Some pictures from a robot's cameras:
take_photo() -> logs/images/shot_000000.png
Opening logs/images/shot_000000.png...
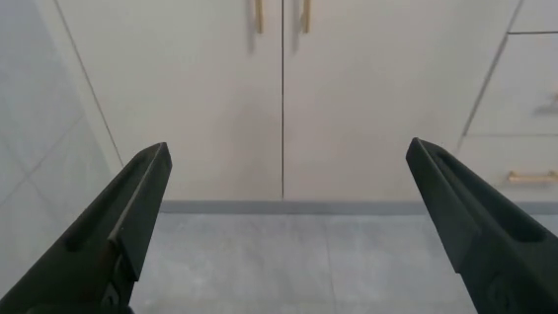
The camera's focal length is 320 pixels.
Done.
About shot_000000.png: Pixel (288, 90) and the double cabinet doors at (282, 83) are 2.0 centimetres apart.
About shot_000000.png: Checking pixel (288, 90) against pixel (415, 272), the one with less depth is pixel (288, 90).
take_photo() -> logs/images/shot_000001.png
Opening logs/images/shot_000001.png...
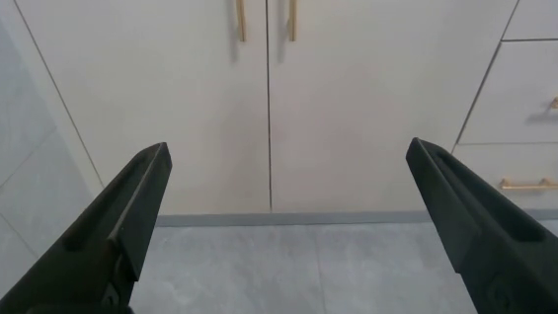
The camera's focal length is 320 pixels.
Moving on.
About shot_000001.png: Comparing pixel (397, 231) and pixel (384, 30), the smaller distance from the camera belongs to pixel (384, 30).
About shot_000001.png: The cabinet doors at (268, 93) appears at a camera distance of 62.7 centimetres.
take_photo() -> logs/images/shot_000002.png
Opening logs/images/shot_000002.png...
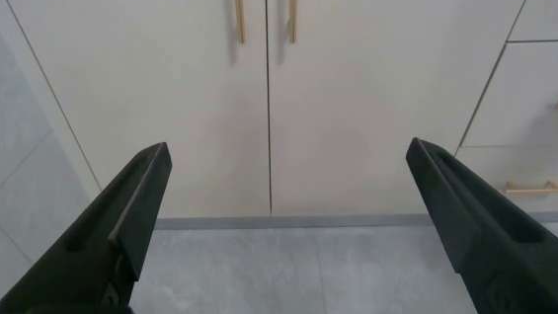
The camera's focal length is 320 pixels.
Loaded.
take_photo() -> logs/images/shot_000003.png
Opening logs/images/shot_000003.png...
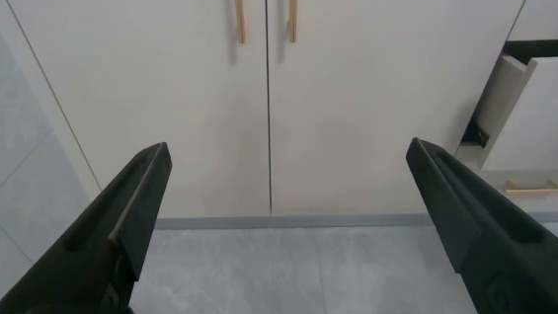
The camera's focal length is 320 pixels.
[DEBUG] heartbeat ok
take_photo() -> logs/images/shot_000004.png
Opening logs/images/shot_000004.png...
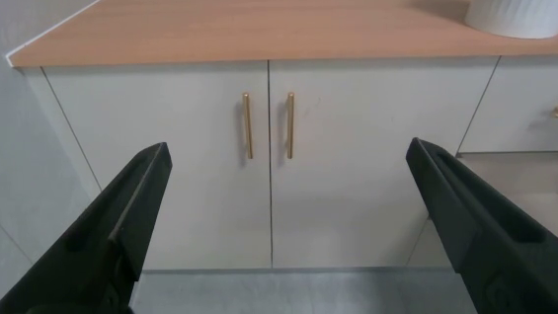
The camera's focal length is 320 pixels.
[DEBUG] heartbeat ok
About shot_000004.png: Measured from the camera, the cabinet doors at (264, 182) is 74.6 centimetres away.
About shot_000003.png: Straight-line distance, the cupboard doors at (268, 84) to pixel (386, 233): 57.3 centimetres.
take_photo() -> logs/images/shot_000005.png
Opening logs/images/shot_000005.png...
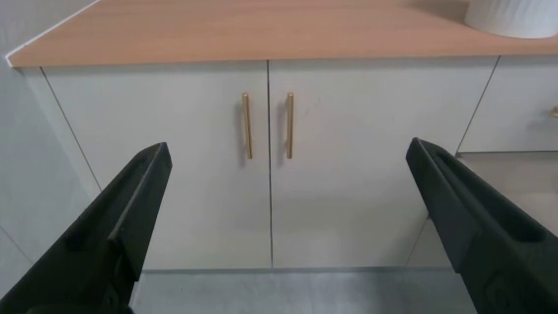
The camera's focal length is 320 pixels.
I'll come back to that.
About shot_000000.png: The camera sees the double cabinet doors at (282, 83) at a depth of 66.8 centimetres.
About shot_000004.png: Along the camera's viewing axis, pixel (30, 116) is 57.7 centimetres out.
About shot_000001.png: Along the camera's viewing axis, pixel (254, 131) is 68.1 centimetres out.
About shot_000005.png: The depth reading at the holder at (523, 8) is 55.7 centimetres.
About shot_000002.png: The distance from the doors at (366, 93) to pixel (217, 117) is 29.0 centimetres.
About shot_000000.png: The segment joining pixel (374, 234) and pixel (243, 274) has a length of 38.6 centimetres.
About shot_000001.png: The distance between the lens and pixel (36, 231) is 58.1 centimetres.
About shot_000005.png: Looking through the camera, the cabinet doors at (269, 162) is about 71.0 centimetres away.
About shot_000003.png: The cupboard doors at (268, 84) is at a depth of 60.2 centimetres.
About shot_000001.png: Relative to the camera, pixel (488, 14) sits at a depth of 55.4 centimetres.
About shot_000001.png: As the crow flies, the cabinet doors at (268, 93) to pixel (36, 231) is 51.3 centimetres.
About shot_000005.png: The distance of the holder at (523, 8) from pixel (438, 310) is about 84.1 centimetres.
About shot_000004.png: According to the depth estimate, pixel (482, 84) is 61.4 centimetres from the camera.
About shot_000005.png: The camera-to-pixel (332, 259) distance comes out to 95.4 centimetres.
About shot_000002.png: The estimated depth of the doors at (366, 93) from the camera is 61.7 centimetres.
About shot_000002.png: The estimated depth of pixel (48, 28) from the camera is 51.6 centimetres.
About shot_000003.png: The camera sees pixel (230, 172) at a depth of 72.7 centimetres.
